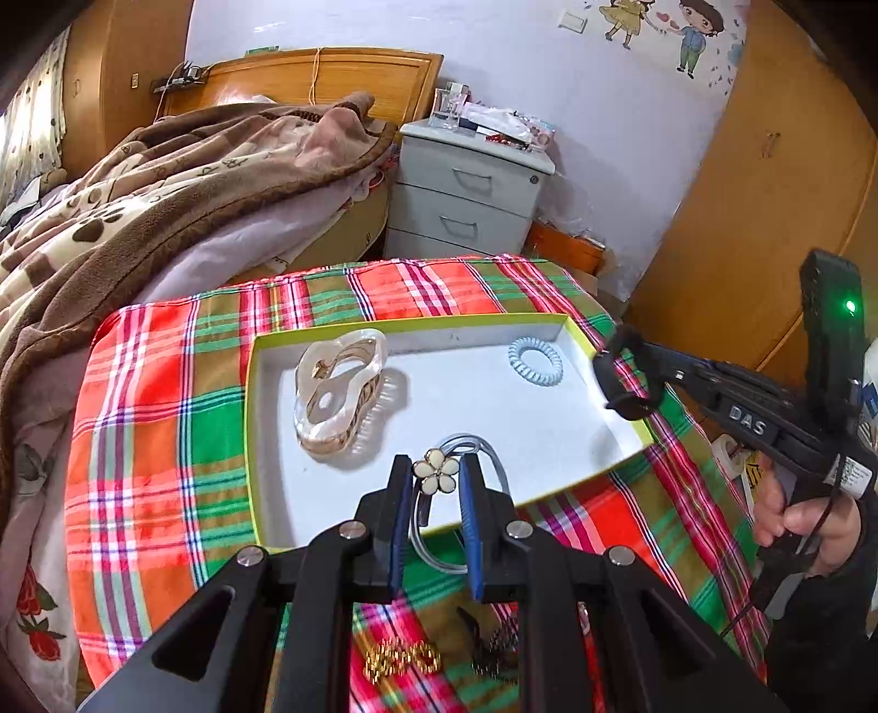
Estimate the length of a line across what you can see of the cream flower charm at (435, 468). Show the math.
Actual size ~ 1.6 cm
Opposite edges: (435, 448), (435, 492)
Size in pixels = 492 - 448 = 44 px
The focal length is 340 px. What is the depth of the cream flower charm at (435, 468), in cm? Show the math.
Depth = focal length * actual size / size in pixels = 340 * 1.6 / 44 = 12.4 cm
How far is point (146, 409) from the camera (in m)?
0.18
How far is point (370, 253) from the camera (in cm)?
90.7
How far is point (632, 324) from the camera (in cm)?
126.0
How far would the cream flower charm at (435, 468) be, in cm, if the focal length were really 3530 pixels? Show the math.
Depth = focal length * actual size / size in pixels = 3530 * 1.6 / 44 = 128.4 cm
